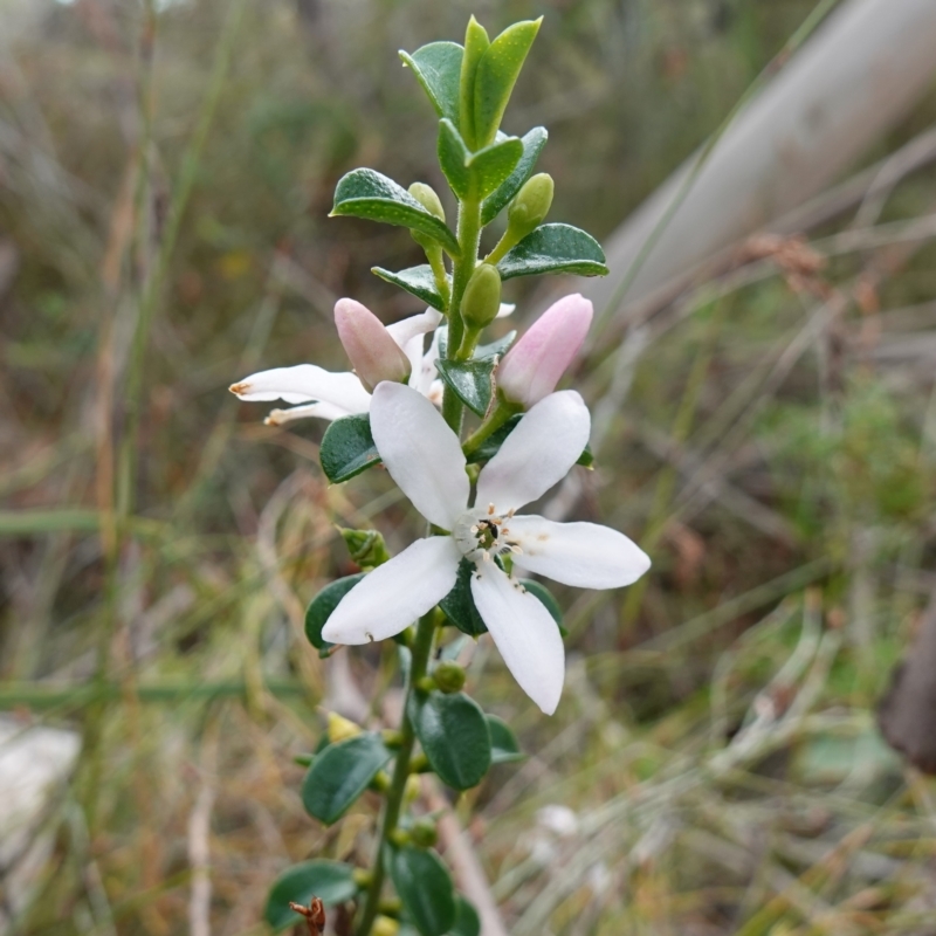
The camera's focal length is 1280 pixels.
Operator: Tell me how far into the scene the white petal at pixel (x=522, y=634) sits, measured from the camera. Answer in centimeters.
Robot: Estimated at 12 cm.
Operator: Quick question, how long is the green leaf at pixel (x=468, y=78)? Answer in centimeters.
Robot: Roughly 1 cm at its longest.
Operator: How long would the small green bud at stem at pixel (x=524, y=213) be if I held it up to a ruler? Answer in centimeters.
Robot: Best guess, 1 cm.
